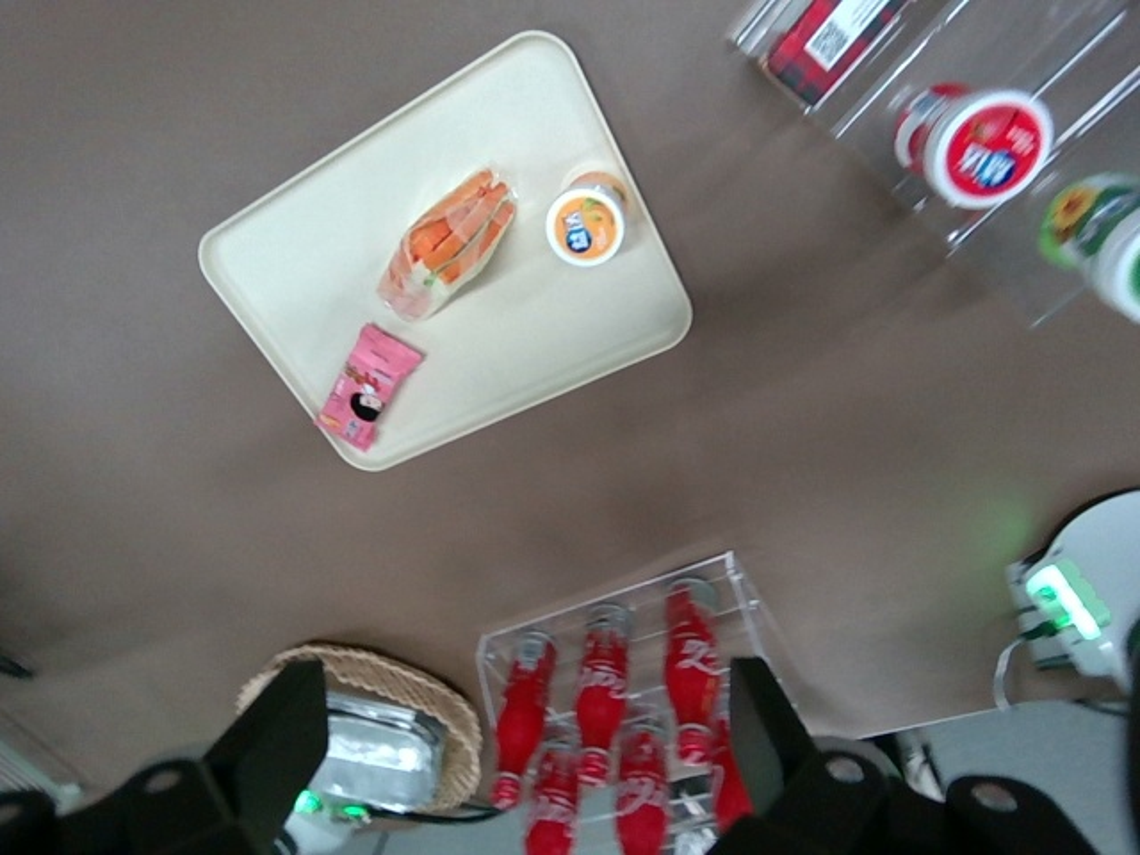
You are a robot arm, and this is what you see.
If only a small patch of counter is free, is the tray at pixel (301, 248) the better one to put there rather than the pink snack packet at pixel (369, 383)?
No
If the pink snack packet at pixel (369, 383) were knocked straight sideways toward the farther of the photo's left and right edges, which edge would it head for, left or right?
Right
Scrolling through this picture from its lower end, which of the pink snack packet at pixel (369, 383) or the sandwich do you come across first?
The pink snack packet
